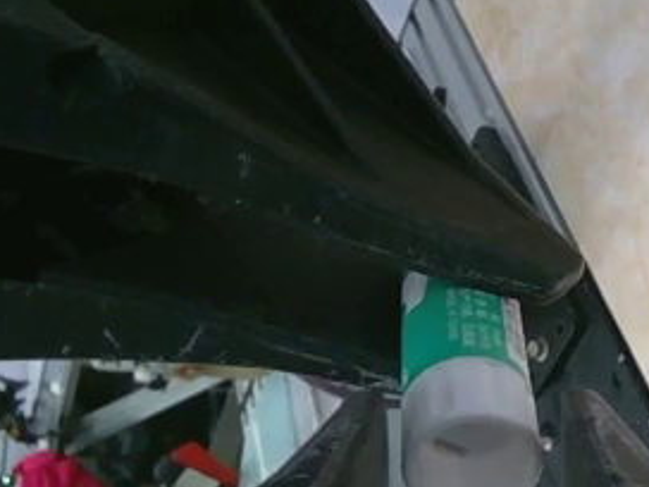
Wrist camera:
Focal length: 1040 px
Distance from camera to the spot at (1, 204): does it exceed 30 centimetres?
no
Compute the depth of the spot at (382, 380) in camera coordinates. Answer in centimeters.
roughly 17.1 centimetres
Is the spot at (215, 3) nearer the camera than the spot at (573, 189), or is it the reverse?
the spot at (215, 3)
